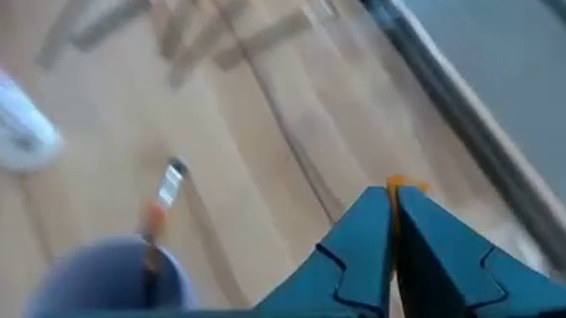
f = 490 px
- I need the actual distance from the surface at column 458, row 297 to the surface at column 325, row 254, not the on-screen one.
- 21 millimetres
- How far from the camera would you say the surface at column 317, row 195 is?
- 410 millimetres
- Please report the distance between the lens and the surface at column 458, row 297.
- 61 millimetres
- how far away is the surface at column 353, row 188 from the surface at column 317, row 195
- 31 millimetres
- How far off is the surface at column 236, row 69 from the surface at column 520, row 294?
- 431 millimetres
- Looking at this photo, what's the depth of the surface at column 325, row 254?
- 73 millimetres
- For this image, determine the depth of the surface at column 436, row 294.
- 72 millimetres
